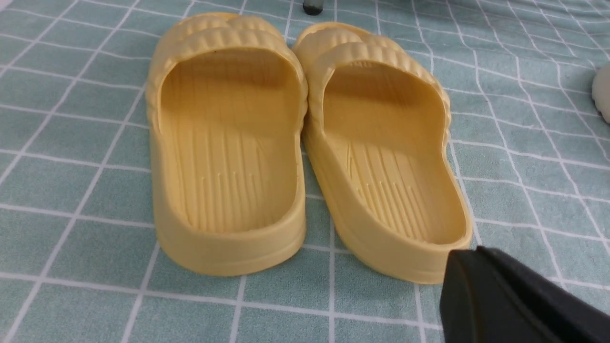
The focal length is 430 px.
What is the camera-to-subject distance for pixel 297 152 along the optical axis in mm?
262

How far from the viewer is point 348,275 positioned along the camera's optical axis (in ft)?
0.78

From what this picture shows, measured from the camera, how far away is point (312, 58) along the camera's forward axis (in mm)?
306

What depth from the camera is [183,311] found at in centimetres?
20.7

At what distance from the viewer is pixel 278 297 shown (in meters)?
0.22

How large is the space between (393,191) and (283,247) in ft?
0.29

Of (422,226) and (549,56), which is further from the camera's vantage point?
(549,56)

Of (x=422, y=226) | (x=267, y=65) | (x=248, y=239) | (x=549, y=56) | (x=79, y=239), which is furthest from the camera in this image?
(x=549, y=56)

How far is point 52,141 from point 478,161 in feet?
0.96

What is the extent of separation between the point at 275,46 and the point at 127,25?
0.605 feet

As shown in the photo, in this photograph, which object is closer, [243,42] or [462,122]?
[243,42]

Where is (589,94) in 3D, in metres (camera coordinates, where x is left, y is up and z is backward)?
(-0.283, 0.083, -0.433)

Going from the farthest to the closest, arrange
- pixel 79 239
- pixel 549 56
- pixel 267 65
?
pixel 549 56, pixel 267 65, pixel 79 239

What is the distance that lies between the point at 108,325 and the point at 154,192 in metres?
0.07

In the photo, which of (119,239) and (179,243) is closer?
(179,243)

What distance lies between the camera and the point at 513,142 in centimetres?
35.2

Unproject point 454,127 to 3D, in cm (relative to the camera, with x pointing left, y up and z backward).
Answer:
(-12.0, 4.0, -35.1)

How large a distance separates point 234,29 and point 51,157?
135mm

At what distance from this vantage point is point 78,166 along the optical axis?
0.26m

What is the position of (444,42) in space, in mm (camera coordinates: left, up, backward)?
(-146, 143, -459)

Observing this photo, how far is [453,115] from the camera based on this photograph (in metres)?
0.36

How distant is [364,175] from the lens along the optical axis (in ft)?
0.90

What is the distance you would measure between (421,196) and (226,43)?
15.1cm
